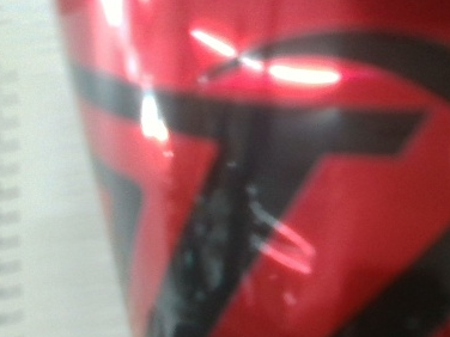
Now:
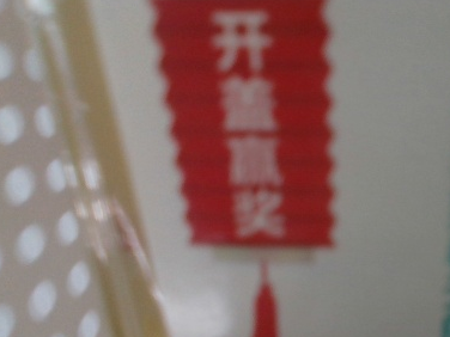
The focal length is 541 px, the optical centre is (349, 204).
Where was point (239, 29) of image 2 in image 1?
out of view
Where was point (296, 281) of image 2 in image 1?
out of view
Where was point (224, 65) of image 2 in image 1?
out of view
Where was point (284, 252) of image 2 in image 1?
out of view
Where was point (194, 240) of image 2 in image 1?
out of view
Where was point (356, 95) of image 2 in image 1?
out of view
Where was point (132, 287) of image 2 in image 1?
out of view
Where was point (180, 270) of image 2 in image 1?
out of view
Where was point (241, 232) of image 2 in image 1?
out of view
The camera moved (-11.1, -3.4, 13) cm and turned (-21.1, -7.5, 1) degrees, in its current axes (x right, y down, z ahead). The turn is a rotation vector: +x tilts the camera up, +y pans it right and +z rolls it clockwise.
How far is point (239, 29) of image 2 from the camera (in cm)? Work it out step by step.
Same point in image 1: out of view, so can't triangulate
Depth ≈ 4.7 cm
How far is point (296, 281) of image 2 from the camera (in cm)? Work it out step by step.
Same point in image 1: out of view, so can't triangulate
Depth ≈ 6.1 cm
